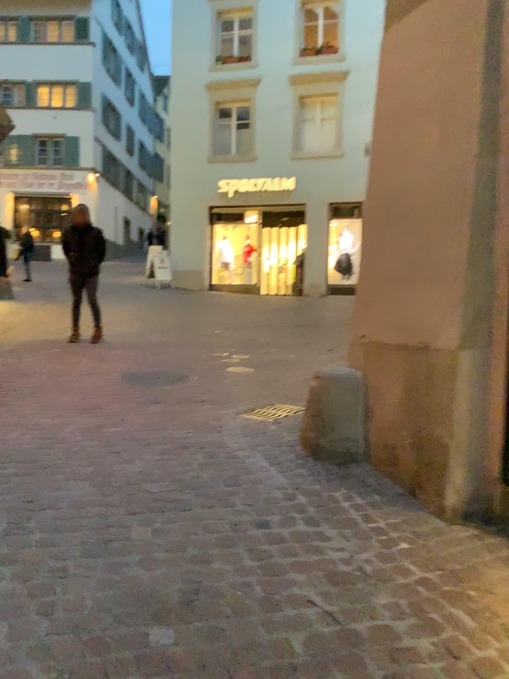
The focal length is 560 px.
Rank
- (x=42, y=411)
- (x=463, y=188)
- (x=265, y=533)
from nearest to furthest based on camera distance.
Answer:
(x=265, y=533), (x=463, y=188), (x=42, y=411)

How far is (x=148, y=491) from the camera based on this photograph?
272 cm

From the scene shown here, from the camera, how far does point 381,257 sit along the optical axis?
3.21 m

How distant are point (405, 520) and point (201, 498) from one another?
959 mm

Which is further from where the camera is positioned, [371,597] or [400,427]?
[400,427]

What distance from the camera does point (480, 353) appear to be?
103 inches

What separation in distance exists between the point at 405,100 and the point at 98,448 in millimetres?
2616

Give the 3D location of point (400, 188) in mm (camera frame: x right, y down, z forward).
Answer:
(811, -794, 3104)

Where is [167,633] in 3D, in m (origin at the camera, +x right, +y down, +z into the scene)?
(-0.27, 0.93, 1.74)

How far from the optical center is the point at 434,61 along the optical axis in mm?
2912

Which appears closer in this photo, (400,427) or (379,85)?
(400,427)

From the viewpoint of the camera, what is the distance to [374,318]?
127 inches

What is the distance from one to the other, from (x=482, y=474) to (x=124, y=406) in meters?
2.56

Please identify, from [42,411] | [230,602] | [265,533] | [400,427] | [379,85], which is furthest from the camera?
[42,411]

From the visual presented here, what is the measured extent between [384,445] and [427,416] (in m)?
0.39

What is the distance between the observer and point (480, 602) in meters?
2.03

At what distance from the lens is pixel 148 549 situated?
2.21 m

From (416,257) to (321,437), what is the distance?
3.78ft

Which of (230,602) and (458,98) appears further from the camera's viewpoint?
(458,98)

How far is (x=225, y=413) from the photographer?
13.4 ft

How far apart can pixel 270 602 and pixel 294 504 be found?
770mm

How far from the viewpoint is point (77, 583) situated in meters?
1.96

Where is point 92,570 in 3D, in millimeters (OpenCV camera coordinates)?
(-584, 865, 2041)
